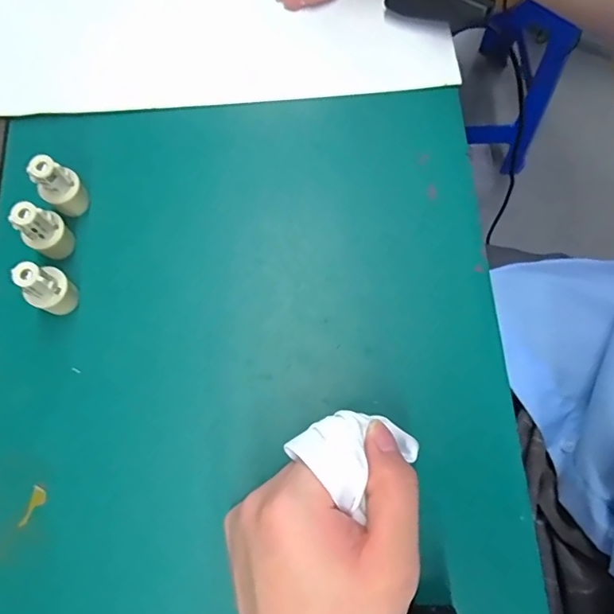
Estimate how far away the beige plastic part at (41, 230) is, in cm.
29.5
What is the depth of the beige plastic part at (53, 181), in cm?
30.2
